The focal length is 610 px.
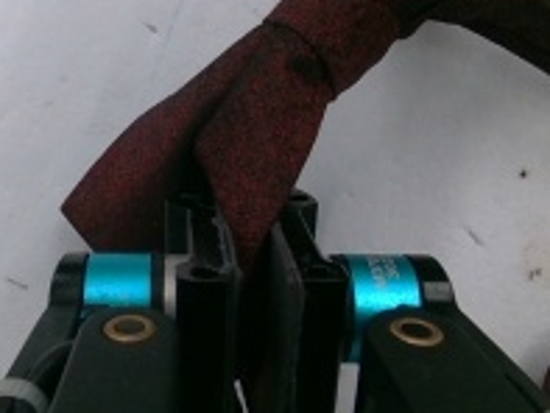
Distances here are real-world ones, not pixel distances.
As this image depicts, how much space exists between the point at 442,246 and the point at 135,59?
0.255 ft

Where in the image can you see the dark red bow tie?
(311,48)

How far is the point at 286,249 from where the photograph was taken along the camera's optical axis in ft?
0.28

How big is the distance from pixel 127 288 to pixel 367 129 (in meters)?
0.07

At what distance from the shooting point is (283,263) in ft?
0.27

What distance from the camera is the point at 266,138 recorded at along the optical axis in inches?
3.52

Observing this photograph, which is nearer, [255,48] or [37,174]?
[255,48]

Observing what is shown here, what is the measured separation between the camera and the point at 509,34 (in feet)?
0.44

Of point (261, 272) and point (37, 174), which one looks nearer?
point (261, 272)

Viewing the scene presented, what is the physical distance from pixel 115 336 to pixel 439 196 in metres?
0.09

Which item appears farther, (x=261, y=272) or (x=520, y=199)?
(x=520, y=199)

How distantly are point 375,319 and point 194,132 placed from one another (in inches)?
1.57

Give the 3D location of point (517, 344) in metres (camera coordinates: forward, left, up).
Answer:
(0.128, -0.047, -0.027)

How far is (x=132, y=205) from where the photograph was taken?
9.4 centimetres

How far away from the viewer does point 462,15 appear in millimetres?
135

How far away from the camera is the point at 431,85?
137mm

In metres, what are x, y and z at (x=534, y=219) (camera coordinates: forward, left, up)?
(0.132, -0.051, -0.003)

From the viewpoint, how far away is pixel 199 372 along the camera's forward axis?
0.250 feet
